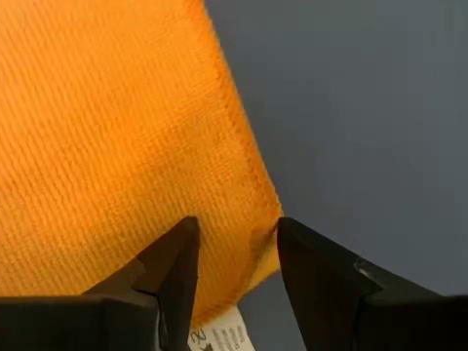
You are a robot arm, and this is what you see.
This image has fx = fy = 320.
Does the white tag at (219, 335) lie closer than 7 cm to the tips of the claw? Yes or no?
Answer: yes
